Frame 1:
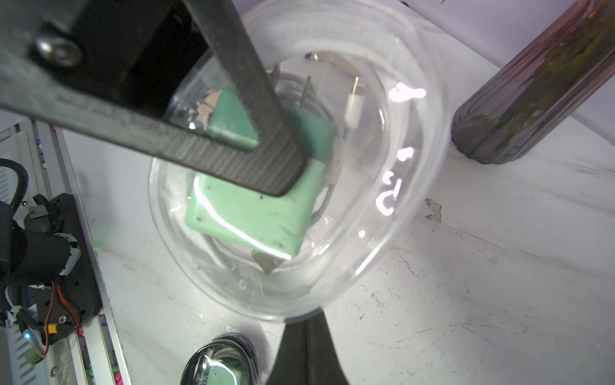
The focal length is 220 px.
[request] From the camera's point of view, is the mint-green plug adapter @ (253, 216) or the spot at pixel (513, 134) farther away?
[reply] spot at pixel (513, 134)
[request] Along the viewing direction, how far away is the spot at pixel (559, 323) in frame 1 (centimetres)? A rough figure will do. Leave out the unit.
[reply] 25
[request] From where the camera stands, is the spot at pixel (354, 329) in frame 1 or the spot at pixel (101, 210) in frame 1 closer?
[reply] spot at pixel (354, 329) in frame 1
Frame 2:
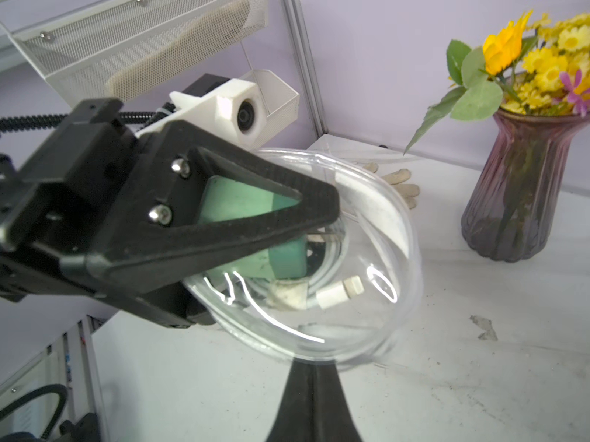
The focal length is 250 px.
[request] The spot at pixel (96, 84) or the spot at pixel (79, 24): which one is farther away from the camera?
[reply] spot at pixel (79, 24)
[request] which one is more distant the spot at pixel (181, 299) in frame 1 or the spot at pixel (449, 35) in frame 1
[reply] spot at pixel (449, 35) in frame 1
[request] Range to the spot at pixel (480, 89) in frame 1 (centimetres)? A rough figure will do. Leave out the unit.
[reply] 28
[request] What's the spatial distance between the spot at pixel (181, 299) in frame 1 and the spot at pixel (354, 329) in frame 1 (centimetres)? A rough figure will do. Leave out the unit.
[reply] 23
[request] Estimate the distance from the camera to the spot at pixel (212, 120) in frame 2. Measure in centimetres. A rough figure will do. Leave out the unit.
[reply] 16
